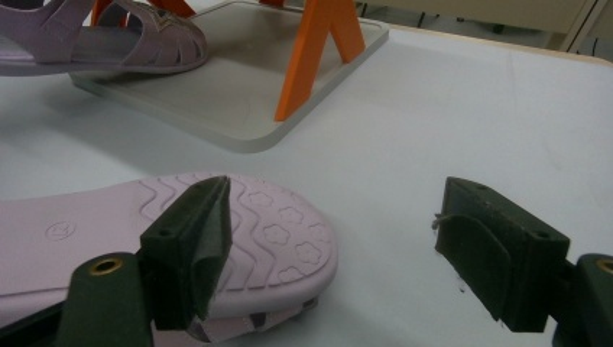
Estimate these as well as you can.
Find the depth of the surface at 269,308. Depth: 11 centimetres.
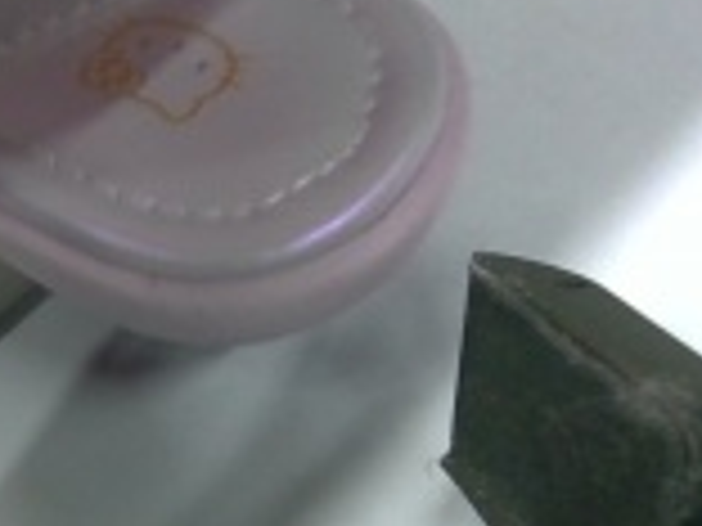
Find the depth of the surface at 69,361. Depth: 12 centimetres.
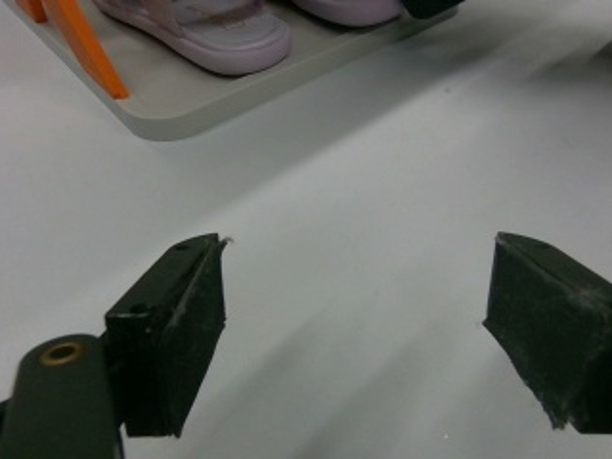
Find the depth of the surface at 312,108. Depth: 21 centimetres.
